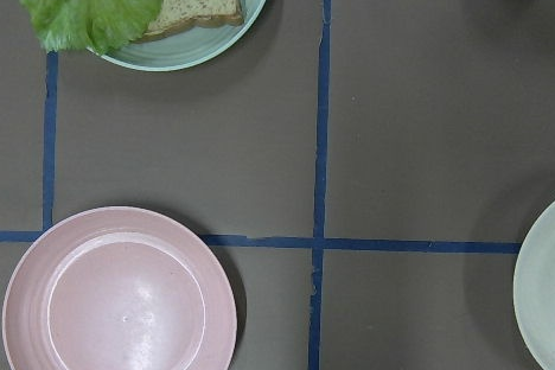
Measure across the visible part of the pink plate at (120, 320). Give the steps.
Physical span ≈ 20.4 cm
Opposite edges: (2, 323), (236, 323)
Span in pixels = 236 - 2 = 234 px
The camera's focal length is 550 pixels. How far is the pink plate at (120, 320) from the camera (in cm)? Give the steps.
Distance from the camera = focal length * physical span / span in pixels = 550 * 20.4 / 234 = 47.9 cm
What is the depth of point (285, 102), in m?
0.491
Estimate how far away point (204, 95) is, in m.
0.490
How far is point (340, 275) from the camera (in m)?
0.495
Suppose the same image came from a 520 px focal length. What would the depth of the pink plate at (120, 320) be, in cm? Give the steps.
Distance from the camera = focal length * physical span / span in pixels = 520 * 20.4 / 234 = 45.3 cm
